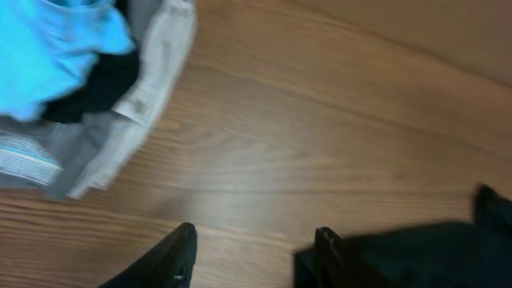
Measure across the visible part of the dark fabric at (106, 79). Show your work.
Actual span ≈ 9.4 cm
Edges: (61, 122), (138, 50)
Apparent span = sqrt((138 - 61)^2 + (122 - 50)^2) = 105 px
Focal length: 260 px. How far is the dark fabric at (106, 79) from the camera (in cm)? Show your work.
Distance = focal length * actual span / apparent span = 260 * 9.4 / 105 = 23.3 cm
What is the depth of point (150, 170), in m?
0.32
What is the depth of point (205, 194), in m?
0.33
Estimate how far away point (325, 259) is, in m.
0.08
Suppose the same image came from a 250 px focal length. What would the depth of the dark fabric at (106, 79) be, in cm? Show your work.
Distance = focal length * actual span / apparent span = 250 * 9.4 / 105 = 22.4 cm
